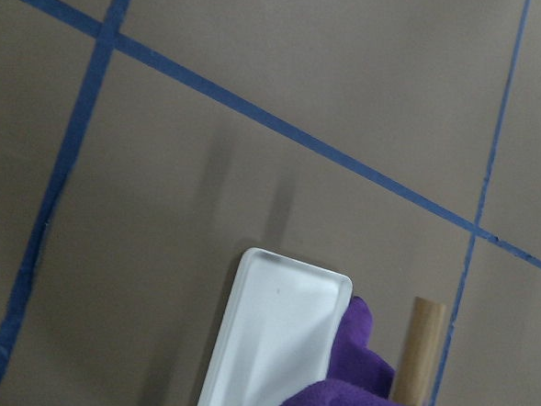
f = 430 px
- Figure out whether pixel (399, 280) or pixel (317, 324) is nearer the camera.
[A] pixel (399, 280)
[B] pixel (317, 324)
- B
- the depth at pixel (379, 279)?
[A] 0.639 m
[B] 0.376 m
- B
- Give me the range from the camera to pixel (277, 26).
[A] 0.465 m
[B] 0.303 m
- B
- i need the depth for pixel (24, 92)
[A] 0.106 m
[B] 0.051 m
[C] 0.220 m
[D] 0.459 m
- C
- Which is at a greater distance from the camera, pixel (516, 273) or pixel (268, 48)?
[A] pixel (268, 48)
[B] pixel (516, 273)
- B
